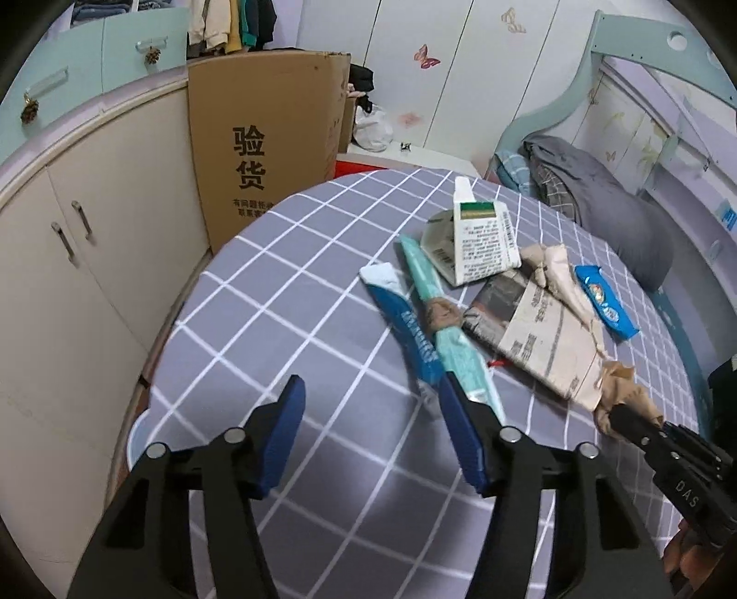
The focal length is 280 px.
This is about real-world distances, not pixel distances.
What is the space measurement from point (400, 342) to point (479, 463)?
9.4 centimetres

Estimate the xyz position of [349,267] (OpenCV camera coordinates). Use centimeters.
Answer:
(-1.4, -2.7, 18.6)

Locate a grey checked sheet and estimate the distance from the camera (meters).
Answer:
(286, 286), 0.166 meters

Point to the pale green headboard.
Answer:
(635,41)

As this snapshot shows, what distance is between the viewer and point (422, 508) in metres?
0.10

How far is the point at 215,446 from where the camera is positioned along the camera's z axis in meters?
0.07

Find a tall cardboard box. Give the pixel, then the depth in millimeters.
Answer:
[262, 138], 661 millimeters

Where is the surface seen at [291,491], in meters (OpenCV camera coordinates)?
(-0.033, 0.078, 0.098)

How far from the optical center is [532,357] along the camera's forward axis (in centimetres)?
14.6

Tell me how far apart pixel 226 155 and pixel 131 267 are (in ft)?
1.43

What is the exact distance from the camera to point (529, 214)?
306 millimetres

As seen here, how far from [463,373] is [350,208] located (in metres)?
0.16

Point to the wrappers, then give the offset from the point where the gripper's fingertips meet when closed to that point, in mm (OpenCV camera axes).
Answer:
(441, 341), offset (39, -17, 18)

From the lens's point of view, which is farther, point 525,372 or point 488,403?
point 525,372

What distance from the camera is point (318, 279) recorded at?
17.4 cm

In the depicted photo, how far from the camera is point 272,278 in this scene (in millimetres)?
168

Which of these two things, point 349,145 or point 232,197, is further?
point 349,145

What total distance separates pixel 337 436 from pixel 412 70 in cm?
146.3

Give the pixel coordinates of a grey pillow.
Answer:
[612, 212]

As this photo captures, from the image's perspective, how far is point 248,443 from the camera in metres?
0.07

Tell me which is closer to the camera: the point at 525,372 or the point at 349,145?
the point at 525,372

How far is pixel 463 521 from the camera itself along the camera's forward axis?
98 millimetres
